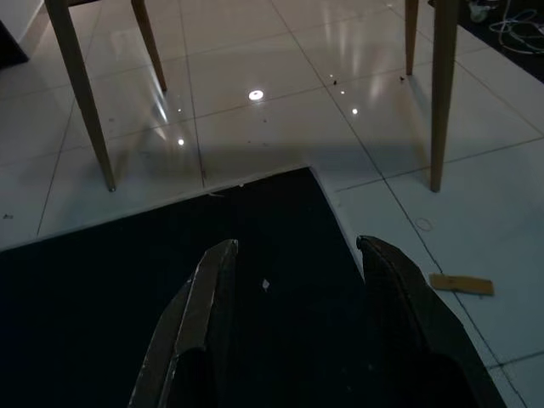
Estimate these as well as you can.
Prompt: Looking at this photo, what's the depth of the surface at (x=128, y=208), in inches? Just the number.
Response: 42.9

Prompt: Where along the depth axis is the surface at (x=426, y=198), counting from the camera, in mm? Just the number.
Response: 980

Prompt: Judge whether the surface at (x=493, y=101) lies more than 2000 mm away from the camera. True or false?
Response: false

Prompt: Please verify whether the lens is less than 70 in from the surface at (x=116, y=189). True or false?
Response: true

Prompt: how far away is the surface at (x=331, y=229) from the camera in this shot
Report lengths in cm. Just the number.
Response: 95.0

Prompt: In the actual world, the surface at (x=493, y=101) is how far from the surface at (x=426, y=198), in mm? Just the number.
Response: 523

